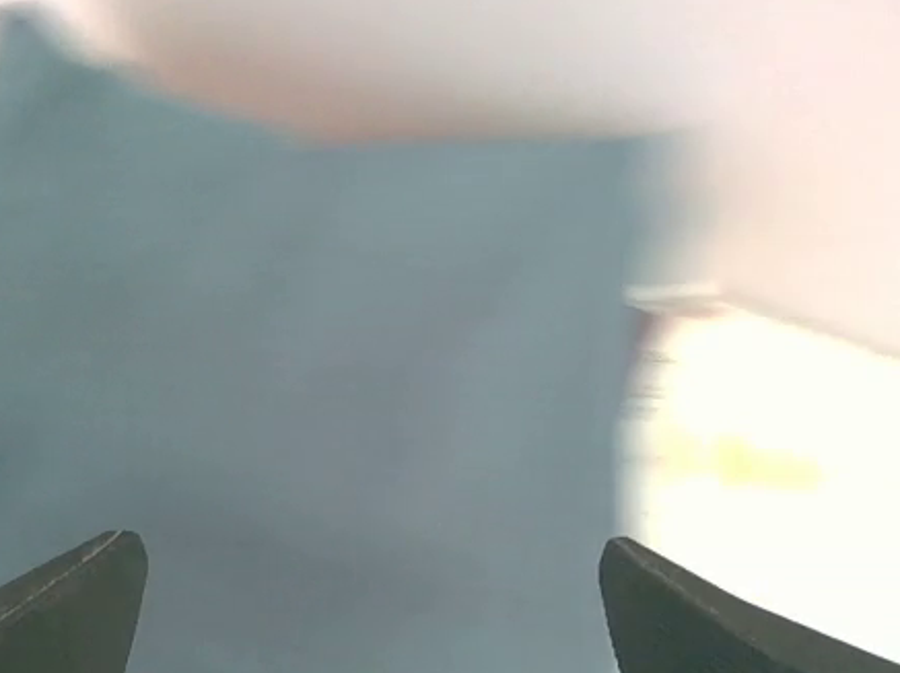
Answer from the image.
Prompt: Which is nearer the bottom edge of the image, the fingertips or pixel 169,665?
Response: Pixel 169,665

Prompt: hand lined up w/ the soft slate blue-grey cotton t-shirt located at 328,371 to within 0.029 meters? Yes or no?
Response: No

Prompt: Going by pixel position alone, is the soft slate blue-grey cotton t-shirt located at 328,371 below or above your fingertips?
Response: Above

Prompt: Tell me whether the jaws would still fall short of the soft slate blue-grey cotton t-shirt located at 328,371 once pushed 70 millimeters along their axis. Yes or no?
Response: Yes

